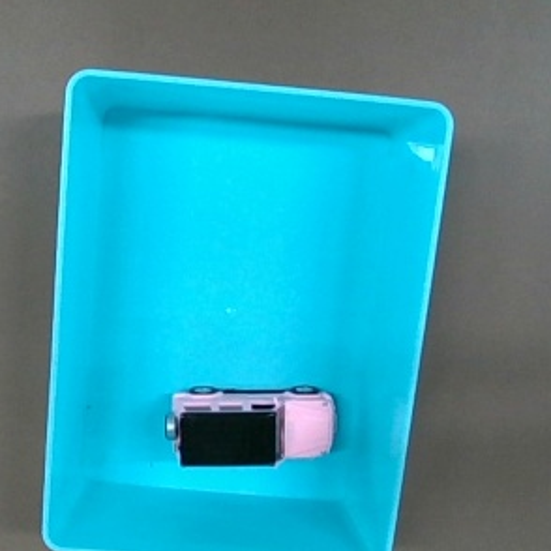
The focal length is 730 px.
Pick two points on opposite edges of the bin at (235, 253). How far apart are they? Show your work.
Real span: about 23.4 cm
Opposite edges: (53, 309), (424, 340)
Span in pixels = sqrt((424 - 53)^2 + (340 - 309)^2) = 372 px
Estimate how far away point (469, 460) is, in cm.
57.7
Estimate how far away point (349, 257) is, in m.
0.541
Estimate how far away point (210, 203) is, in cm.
54.1
